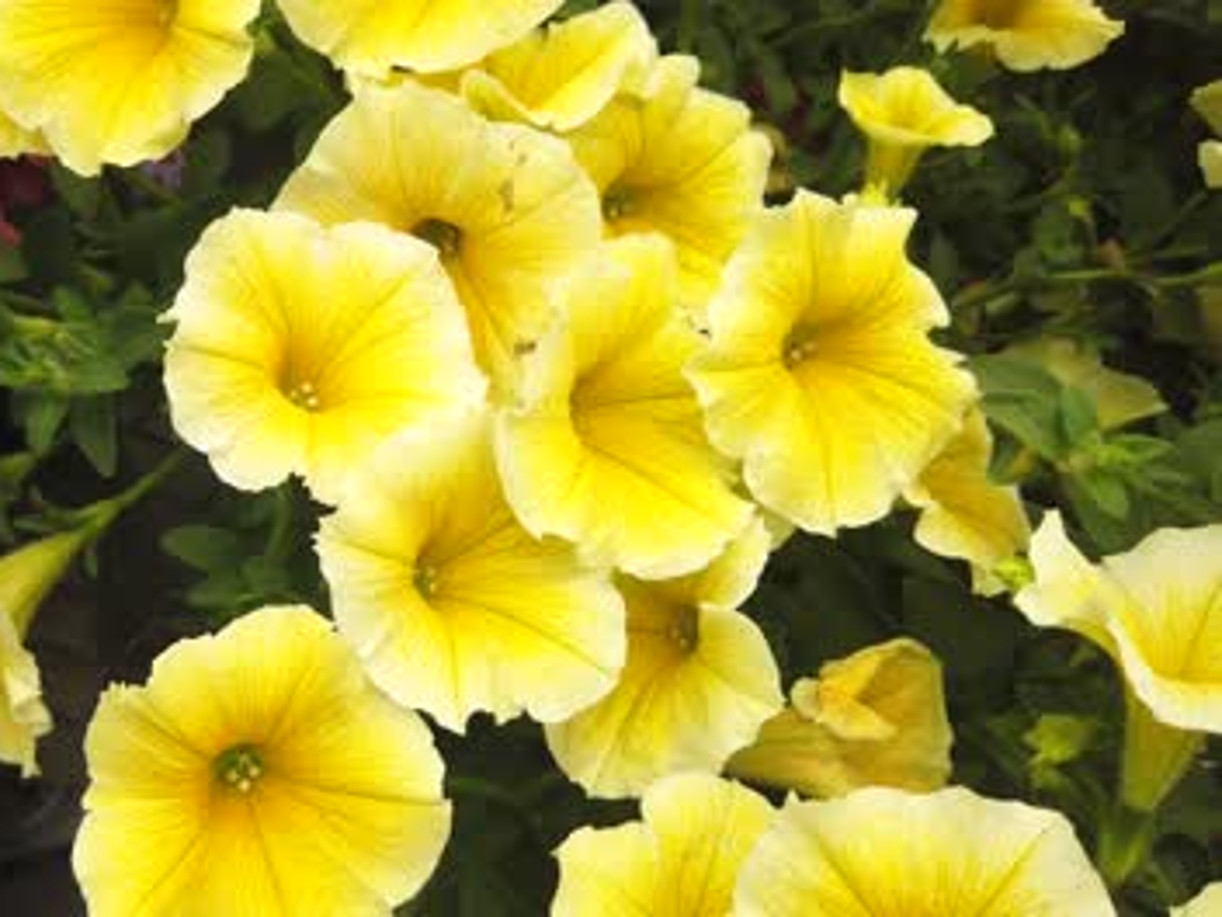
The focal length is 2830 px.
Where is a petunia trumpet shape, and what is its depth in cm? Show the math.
Position in the image: (827, 362)
Endpoints: (817, 196), (838, 526)
Span in pixels = √((838 - 817)² + (526 - 196)²) = 331 px
True span ≈ 6.1 cm
Distance = focal length × true span / span in pixels = 2830 × 6.1 / 331 = 52.2 cm
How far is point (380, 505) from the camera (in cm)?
49.2
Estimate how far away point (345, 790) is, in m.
0.51
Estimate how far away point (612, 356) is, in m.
0.51
